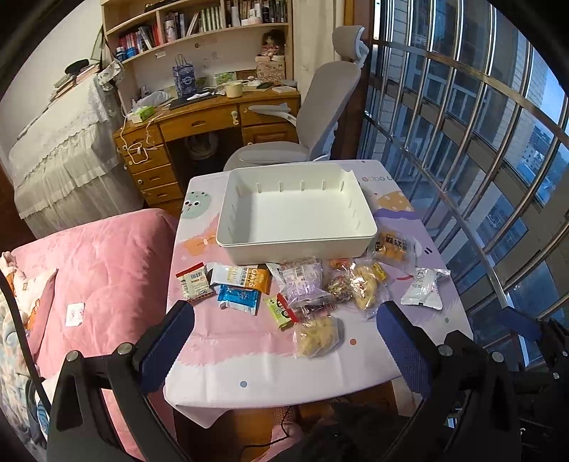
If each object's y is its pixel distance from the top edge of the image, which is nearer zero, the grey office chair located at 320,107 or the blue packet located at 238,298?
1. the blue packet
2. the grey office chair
2
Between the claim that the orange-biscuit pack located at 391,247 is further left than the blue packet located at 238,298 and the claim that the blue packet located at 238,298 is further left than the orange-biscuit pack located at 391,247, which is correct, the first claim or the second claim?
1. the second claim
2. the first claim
1
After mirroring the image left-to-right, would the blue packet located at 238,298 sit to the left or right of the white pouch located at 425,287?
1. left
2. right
2
